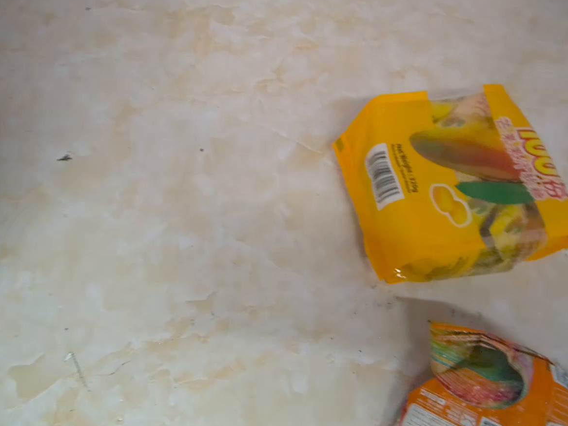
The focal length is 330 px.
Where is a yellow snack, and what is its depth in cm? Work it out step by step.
Location: (462, 203)
Edges: (432, 99), (486, 272)
Apparent size = sqrt((486 - 432)^2 + (272 - 99)^2) = 181 px
True size: about 13.7 cm
Depth = focal length * true size / apparent size = 330 * 13.7 / 181 = 25.0 cm
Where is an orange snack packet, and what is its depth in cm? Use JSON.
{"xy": [505, 420], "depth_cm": 21.2}
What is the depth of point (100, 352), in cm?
27.1
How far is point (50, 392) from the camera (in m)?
0.263
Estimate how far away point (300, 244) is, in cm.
29.9
